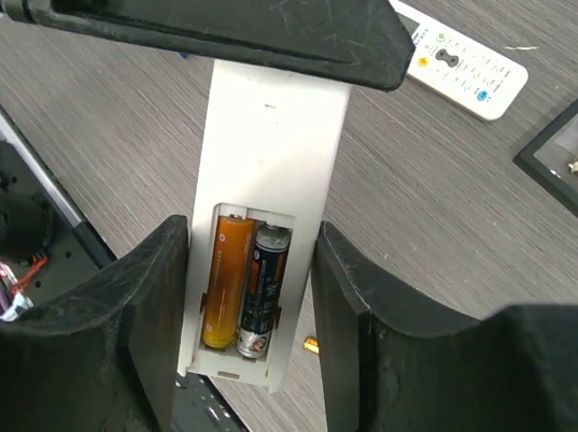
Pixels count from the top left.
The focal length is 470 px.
Say which of the remote control and the dark battery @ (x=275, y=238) is closer to the gripper's fingertips.
The dark battery
